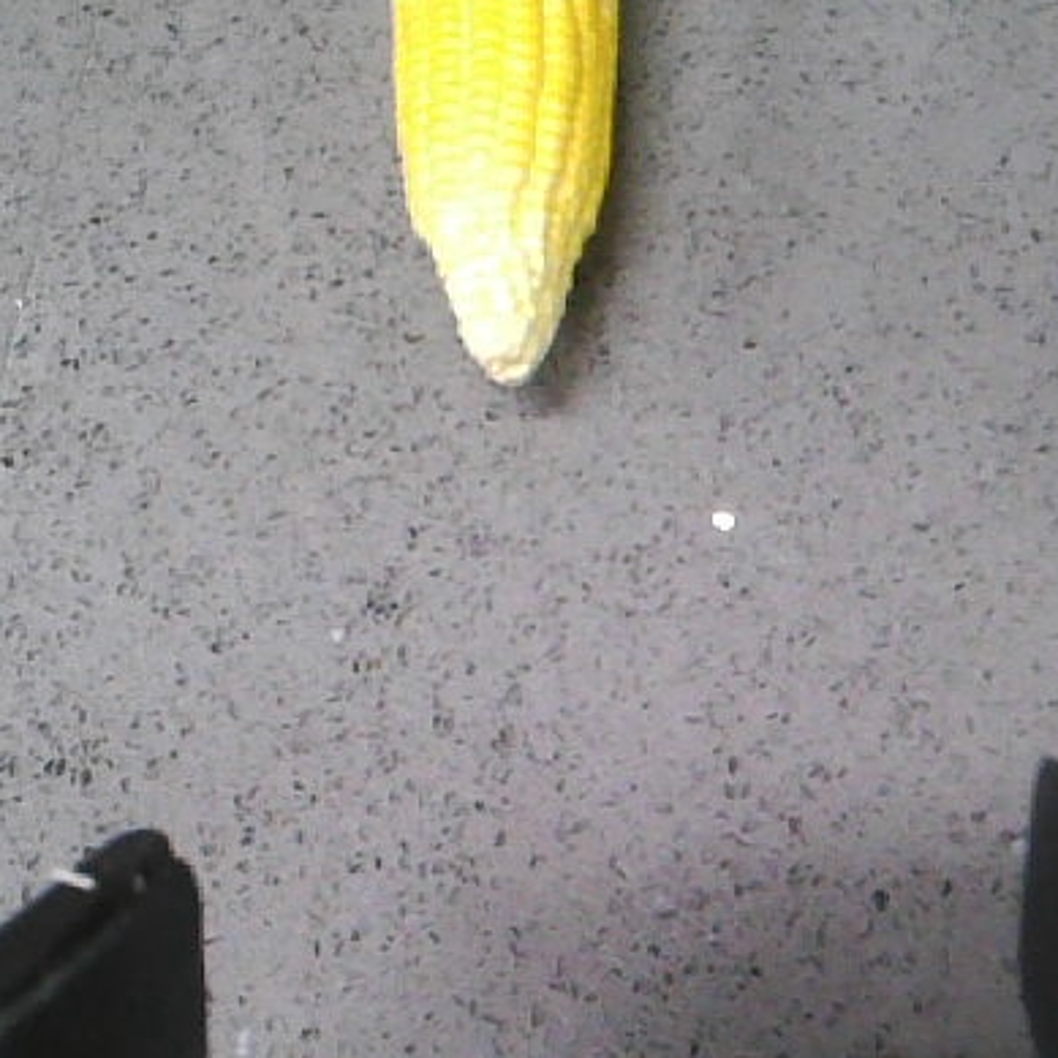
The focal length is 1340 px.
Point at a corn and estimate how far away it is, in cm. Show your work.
Location: (504, 12)
Edges: (403, 157), (607, 157)
Size in pixels = 607 - 403 = 204 px
Physical size ≈ 4.0 cm
Distance = focal length · physical size / size in pixels = 1340 · 4.0 / 204 = 26.3 cm
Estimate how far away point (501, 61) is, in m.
0.26
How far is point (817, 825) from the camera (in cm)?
23.5
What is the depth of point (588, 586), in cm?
25.7
